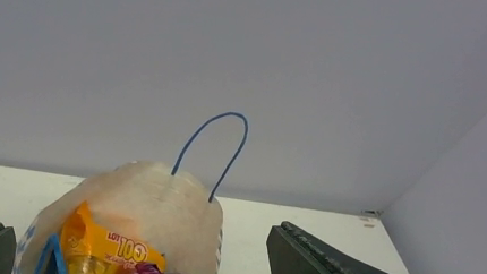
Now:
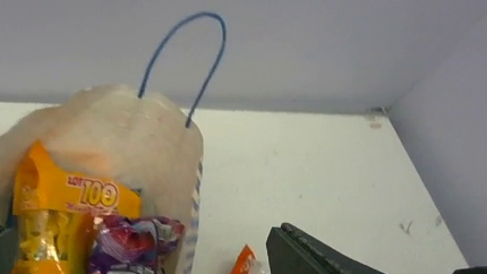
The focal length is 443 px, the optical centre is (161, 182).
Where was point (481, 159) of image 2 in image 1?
[465, 261]
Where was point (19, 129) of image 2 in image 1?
[79, 187]
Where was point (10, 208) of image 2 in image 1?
[54, 256]
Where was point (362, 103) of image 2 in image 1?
[358, 204]
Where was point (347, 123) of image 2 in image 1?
[344, 221]
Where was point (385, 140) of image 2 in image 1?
[379, 239]
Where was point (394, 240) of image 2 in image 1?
out of view
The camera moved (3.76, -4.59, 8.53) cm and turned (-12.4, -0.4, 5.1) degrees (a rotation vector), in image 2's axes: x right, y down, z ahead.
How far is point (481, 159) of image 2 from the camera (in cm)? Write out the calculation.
Same point in image 1: (465, 261)
Lens distortion: too large to triangulate
Estimated depth ~ 78.9 cm
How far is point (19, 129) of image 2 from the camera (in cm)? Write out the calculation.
Same point in image 1: (79, 187)
Lens distortion: small
With the camera's turn undone = (79, 187) rotated by (12.4, 0.4, -5.1) degrees = (77, 97)
Shift in x = 77 - 19 = 58 px
Pixels from centre = 77 - 161 = -84 px
Depth = (focal length * move right - pixels from centre * move ahead) / shift = (443 * 3.76 - (-84) * 8.53) / 58 = (1665.68 - (-716.52)) / 58 = 2382.2 / 58 = 41.1 cm
